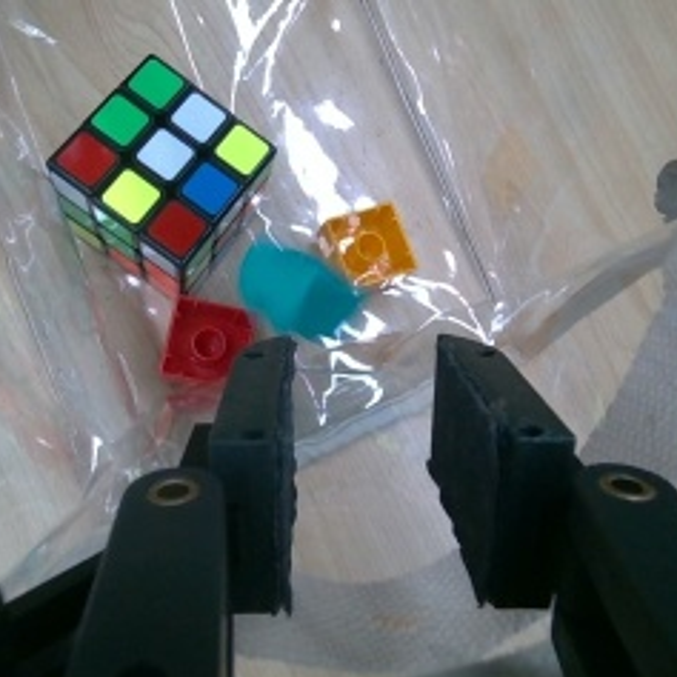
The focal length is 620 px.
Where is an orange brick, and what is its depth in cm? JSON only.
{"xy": [367, 244], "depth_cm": 26.4}
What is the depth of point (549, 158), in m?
0.316
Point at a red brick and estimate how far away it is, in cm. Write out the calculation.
Position in the image: (204, 344)
Edge pixels: (197, 382), (220, 303)
Apparent span = sqrt((220 - 197)^2 + (382 - 303)^2) = 82 px
Actual span ≈ 3.2 cm
Distance = focal length * actual span / apparent span = 620 * 3.2 / 82 = 24.2 cm
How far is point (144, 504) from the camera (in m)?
0.066
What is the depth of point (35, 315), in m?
0.245
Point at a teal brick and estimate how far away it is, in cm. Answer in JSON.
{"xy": [298, 292], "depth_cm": 24.4}
